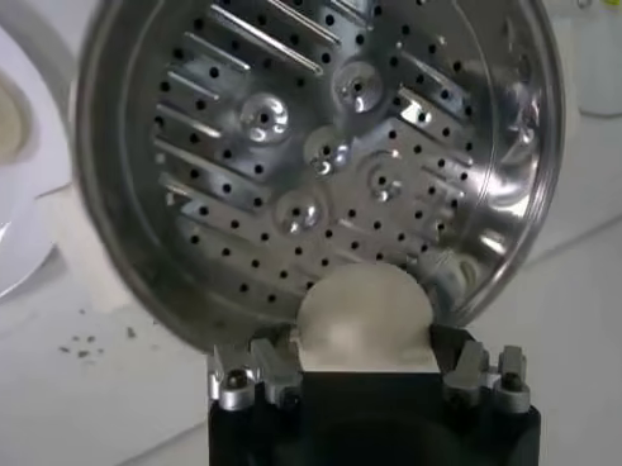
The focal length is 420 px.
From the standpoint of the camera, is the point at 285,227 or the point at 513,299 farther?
the point at 513,299

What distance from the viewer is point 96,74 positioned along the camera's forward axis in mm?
221

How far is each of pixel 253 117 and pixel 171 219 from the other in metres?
0.10

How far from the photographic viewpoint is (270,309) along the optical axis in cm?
34.6

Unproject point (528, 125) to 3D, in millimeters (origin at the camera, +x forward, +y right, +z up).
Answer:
(287, 157, 77)

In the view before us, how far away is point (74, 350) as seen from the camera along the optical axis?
48.1cm

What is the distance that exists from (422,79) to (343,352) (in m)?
0.21

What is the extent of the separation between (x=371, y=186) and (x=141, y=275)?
17.6 centimetres

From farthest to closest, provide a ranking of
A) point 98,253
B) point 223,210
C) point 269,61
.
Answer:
point 223,210, point 269,61, point 98,253

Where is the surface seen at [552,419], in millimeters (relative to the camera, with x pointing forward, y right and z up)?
(665, 408, -315)

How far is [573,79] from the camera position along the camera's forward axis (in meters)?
0.48

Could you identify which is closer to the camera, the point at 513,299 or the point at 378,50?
the point at 378,50

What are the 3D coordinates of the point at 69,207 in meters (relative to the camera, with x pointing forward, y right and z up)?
(0.253, -0.142, 0.015)

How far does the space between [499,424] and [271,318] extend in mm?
232

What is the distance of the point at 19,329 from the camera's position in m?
0.46

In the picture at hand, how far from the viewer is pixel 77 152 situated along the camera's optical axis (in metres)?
0.23

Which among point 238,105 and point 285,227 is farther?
point 285,227

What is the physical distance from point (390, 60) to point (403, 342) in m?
0.20

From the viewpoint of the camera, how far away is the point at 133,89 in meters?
0.28

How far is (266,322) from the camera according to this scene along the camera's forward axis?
343mm

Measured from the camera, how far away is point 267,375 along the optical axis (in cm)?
15.5

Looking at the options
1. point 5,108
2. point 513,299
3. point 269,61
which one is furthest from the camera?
point 513,299

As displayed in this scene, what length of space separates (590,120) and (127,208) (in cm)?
55.6
